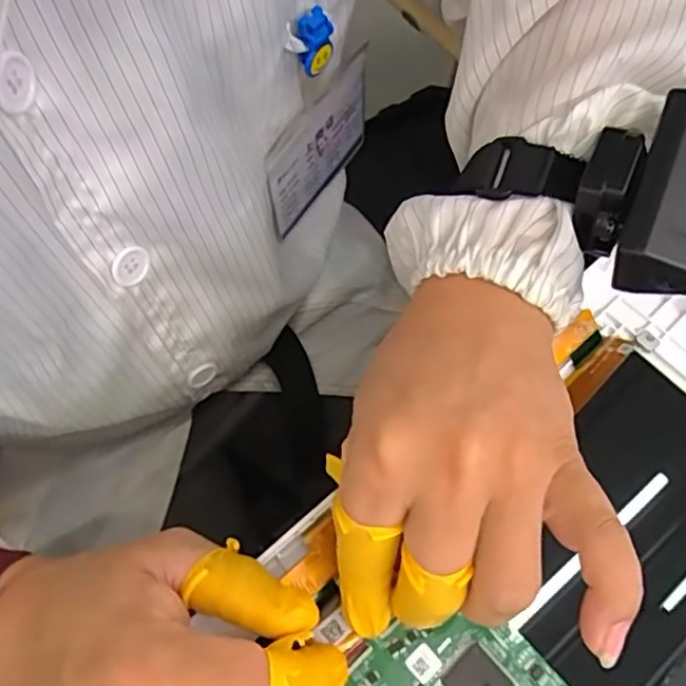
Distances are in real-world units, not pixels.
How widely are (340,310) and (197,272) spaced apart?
0.694 ft

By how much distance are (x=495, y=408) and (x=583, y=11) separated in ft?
0.570

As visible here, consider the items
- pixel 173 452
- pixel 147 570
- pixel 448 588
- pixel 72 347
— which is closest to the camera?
pixel 448 588

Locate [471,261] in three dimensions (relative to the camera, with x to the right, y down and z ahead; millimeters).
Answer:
(48, -30, 234)

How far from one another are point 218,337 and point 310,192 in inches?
4.09

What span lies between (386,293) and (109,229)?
1.006 feet

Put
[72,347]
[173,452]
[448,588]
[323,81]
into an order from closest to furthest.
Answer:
[448,588] → [72,347] → [323,81] → [173,452]

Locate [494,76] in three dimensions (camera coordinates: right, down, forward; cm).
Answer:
(6.6, -11.7, 27.6)

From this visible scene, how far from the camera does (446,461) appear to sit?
191 millimetres

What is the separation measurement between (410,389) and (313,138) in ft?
0.665

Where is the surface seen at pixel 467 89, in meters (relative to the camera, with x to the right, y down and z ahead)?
(0.055, -0.113, 0.281)

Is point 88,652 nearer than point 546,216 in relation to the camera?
Yes

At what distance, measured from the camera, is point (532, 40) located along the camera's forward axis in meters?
0.266

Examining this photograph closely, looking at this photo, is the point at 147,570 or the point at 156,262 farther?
the point at 156,262

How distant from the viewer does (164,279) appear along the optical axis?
0.311 metres

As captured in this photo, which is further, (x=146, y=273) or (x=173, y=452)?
(x=173, y=452)

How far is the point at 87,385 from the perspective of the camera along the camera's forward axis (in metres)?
0.309

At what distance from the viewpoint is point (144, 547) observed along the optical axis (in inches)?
8.97

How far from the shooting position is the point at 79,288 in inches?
11.12

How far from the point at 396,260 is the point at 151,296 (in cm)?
12.2

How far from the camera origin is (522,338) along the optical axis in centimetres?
22.5

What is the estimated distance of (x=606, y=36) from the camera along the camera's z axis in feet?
0.827

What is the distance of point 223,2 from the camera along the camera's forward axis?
0.827 feet
